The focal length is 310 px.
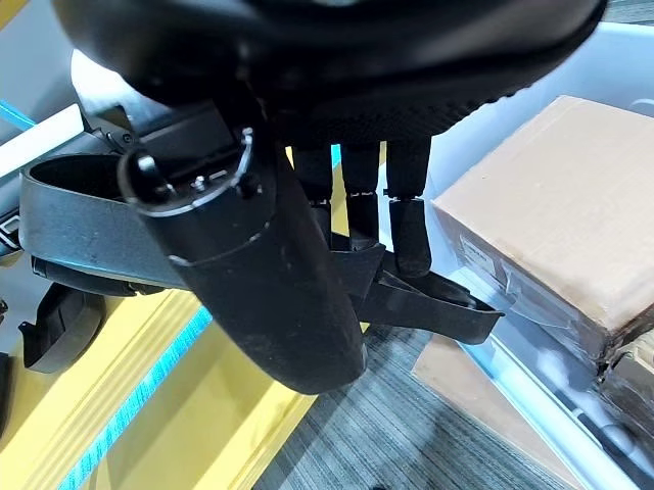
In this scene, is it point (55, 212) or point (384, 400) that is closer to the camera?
point (55, 212)

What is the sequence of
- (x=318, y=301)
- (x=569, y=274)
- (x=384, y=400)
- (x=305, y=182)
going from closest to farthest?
1. (x=318, y=301)
2. (x=305, y=182)
3. (x=569, y=274)
4. (x=384, y=400)

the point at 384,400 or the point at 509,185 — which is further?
the point at 384,400

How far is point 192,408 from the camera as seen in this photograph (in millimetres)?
644

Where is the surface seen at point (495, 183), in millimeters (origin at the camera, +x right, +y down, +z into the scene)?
(214, -91, 392)

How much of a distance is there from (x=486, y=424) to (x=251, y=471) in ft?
1.340

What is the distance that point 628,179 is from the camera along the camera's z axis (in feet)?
1.062

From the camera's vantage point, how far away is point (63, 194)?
8.0cm

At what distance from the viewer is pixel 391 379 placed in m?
0.733

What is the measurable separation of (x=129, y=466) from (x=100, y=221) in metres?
0.804

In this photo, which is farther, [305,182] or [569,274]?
[569,274]

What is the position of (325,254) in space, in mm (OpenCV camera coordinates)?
(0, 0, 77)

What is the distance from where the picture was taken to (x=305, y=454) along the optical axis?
73.6 cm

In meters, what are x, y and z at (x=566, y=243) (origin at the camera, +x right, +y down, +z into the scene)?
(0.253, -0.011, 0.326)

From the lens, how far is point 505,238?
0.355 m

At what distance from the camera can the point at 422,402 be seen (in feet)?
2.247

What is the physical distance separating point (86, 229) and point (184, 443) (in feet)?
2.263

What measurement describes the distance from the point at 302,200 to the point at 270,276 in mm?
19

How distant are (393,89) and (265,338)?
0.063 meters

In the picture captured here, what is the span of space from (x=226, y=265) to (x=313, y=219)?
2.2 cm

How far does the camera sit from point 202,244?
61 mm

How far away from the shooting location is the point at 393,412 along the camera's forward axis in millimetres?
703

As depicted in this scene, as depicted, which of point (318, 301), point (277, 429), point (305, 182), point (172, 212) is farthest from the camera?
point (277, 429)
